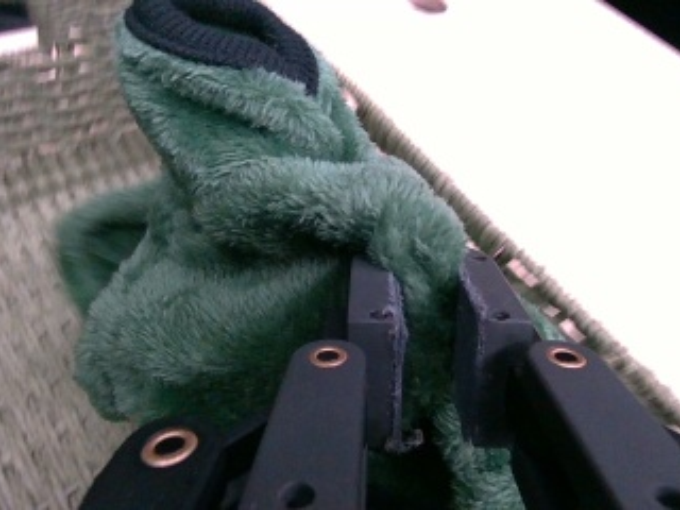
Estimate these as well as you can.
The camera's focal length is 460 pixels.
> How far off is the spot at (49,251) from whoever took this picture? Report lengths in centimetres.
Depth: 25.9 cm.
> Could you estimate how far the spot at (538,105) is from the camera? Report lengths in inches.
Depth: 16.7 in.
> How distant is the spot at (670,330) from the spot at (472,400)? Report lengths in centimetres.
About 30.6 cm apart.
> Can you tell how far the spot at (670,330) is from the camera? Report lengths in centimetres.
It's roughly 30.1 cm from the lens.
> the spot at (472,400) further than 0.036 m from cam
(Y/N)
Y
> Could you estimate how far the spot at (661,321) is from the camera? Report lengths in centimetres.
It's 30.4 cm away.
